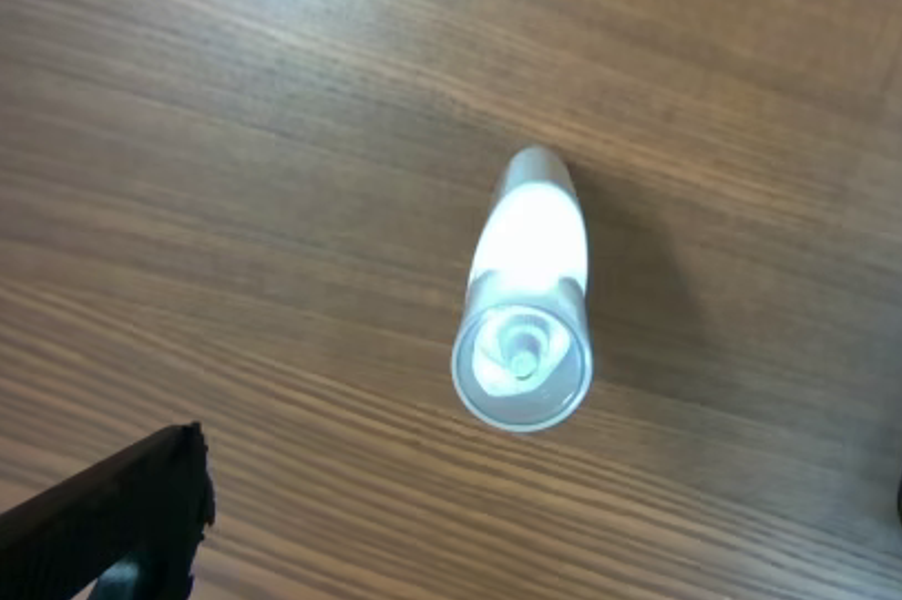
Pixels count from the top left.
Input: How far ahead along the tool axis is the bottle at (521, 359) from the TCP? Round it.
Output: about 2 inches
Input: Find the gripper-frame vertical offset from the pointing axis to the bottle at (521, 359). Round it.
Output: down 1 inch
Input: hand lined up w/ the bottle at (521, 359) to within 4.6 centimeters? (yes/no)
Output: yes
